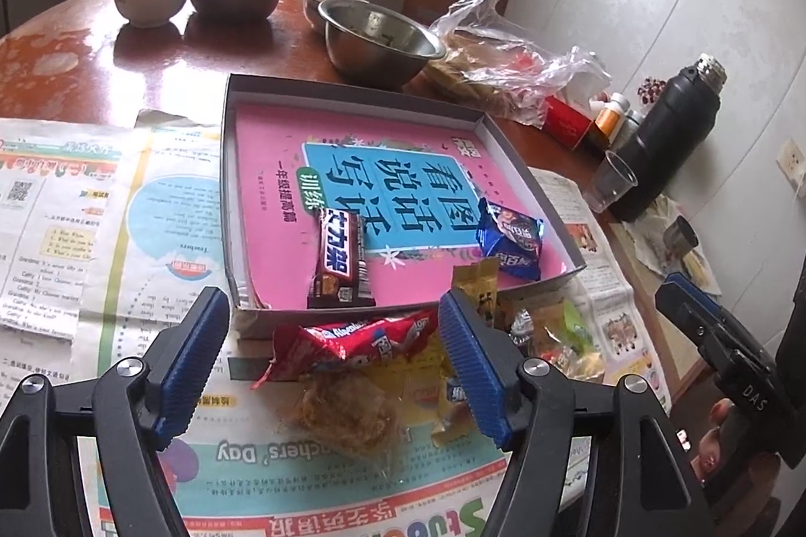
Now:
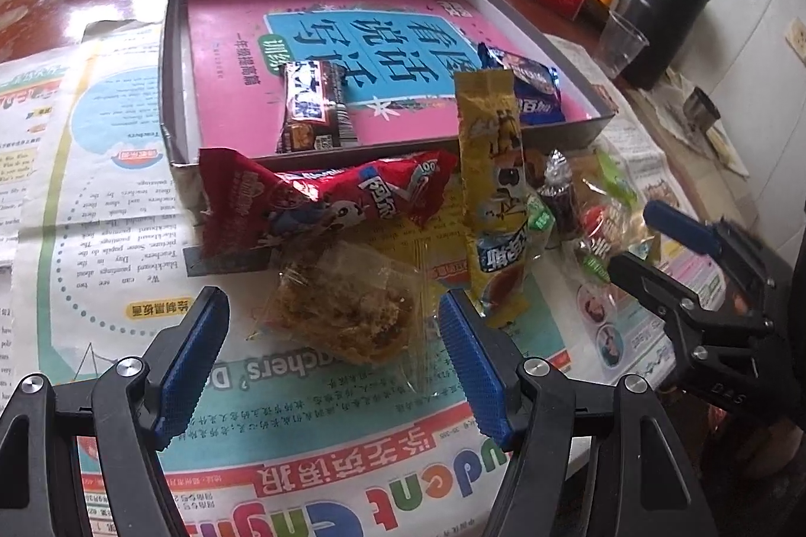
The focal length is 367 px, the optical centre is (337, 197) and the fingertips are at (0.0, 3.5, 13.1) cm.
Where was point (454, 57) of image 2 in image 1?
[457, 204]
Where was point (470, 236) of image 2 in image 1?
[443, 374]
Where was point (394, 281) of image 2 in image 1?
[384, 405]
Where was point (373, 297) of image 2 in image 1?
[369, 416]
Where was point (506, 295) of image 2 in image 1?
[463, 417]
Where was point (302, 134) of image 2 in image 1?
[330, 284]
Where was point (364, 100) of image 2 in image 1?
[378, 248]
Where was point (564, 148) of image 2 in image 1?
[535, 295]
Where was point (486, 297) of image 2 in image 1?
[447, 418]
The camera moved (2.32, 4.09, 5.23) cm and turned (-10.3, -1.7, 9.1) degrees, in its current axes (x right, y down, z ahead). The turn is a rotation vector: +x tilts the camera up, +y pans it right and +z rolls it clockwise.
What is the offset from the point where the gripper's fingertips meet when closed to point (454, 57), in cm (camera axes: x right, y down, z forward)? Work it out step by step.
Match in image 1: (457, 204)
Lens distortion: too large to triangulate
Depth ~ 26.3 cm
Right of the camera ~ 9.2 cm
Down from the camera ~ -11.0 cm
From the fingertips = (right, down, depth) - fingertips = (9.2, -11.0, 26.3) - (0.0, 3.5, 13.1) = (9.2, -14.5, 13.2) cm
Would the fingertips close on that exact spot? no
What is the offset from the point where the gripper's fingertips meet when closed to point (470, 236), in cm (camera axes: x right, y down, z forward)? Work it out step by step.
Match in image 1: (443, 374)
Lens distortion: too large to triangulate
Depth ~ 14.9 cm
Right of the camera ~ 5.7 cm
Down from the camera ~ 1.7 cm
From the fingertips = (right, down, depth) - fingertips = (5.7, 1.7, 14.9) - (0.0, 3.5, 13.1) = (5.7, -1.8, 1.8) cm
Would the fingertips close on that exact spot? no
